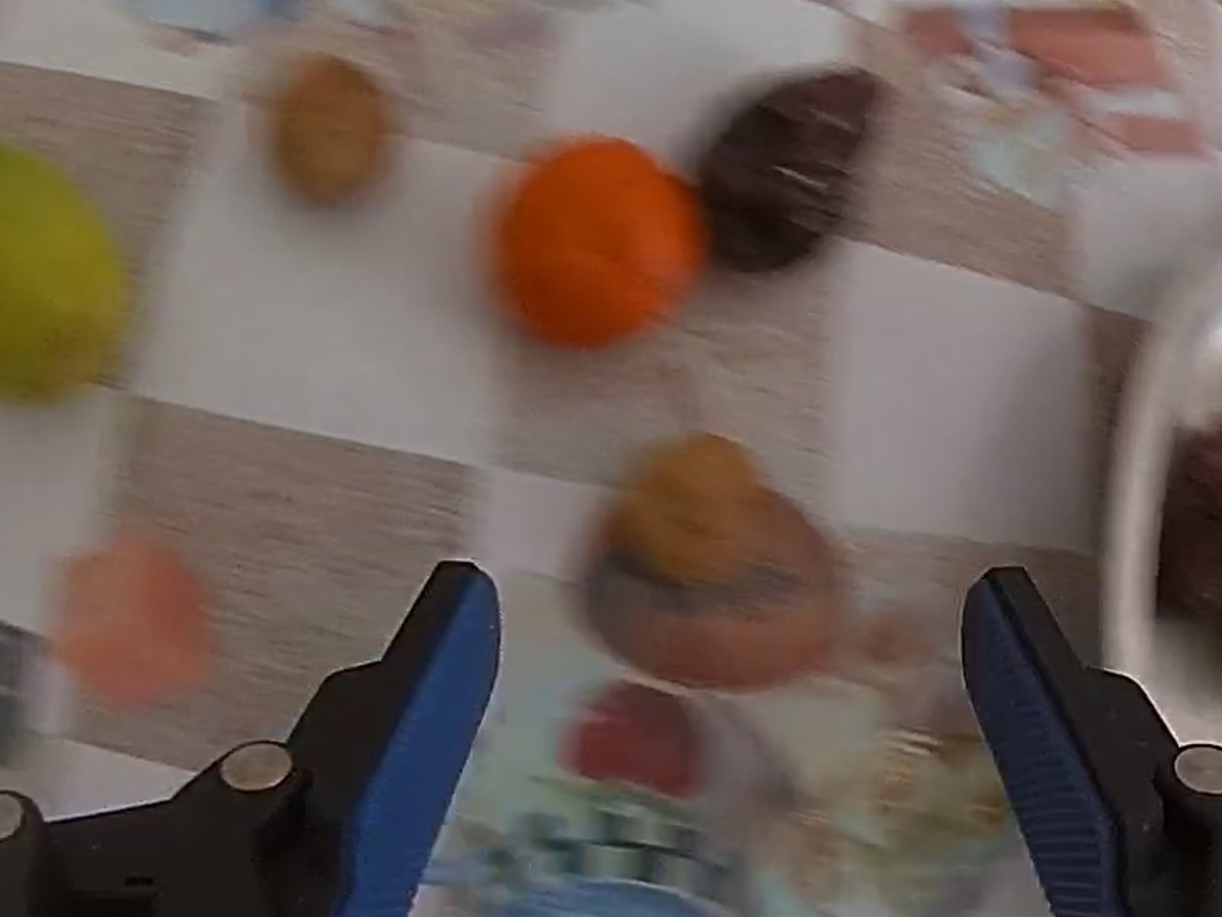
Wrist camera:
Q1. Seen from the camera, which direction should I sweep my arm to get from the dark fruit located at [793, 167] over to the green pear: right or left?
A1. left

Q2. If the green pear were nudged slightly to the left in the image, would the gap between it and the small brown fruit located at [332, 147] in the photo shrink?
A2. no

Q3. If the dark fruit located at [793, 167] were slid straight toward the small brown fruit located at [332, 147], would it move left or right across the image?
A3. left

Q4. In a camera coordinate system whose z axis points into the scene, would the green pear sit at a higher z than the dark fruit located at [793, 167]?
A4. no

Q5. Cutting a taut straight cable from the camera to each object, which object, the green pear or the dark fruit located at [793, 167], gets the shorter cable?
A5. the green pear

